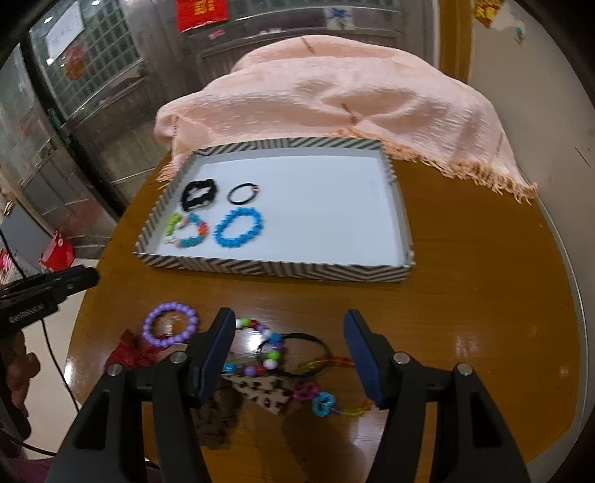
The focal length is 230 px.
(1) Point (153, 369) — depth? In inches, please.
Solution: 2.6 inches
(2) Point (100, 252) — depth? In inches, please.
Solution: 59.9 inches
(3) Point (193, 74) — depth? In inches, please.
Solution: 20.8 inches
(4) Point (186, 168) — depth? In inches, please.
Solution: 13.8 inches
(5) Point (174, 205) — depth? In inches, please.
Solution: 12.9 inches
